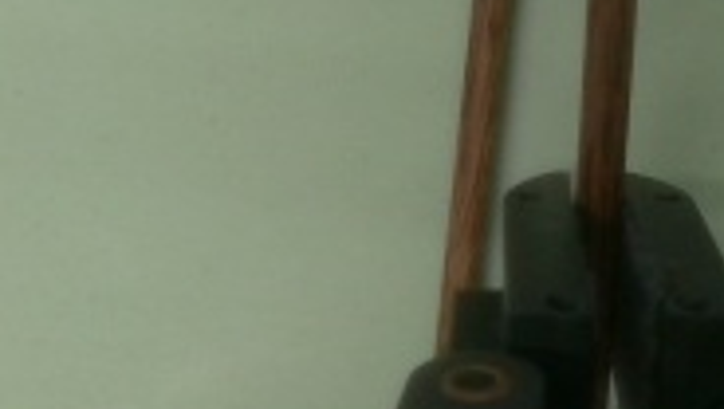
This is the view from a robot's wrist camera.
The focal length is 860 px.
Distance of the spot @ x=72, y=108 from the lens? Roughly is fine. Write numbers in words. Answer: six inches
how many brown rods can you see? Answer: there are two brown rods.
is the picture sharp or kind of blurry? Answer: it's pretty blurry, with soft edges and little fine detail.
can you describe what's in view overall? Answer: two reddish-brown rods come down from the top edge on the right side, near some dark, chunky parts at the bottom right that look like part of a gripper. the rest is a plain, pale greenish-grey surface.
